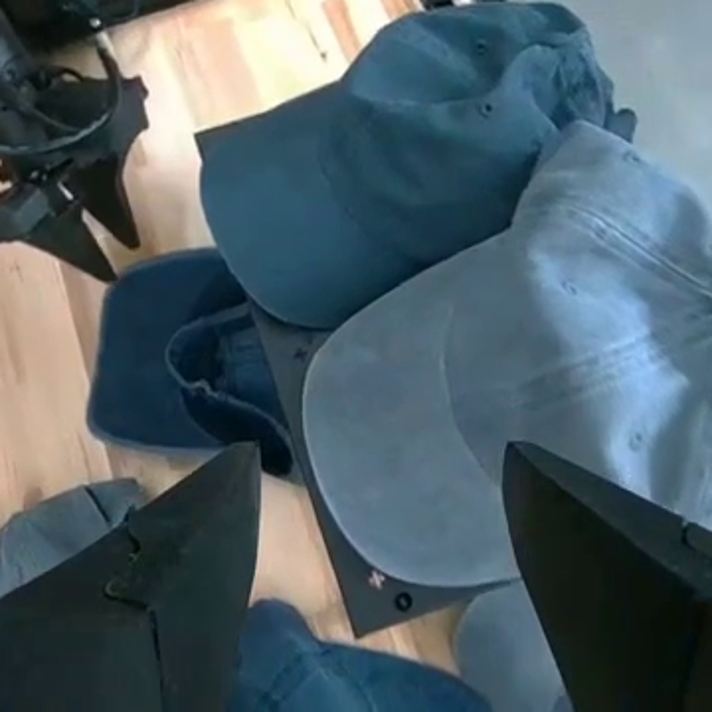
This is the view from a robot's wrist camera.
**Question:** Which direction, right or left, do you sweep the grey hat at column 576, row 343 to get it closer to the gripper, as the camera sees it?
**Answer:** left

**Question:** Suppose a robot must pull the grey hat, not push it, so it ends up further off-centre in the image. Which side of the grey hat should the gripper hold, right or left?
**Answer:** right

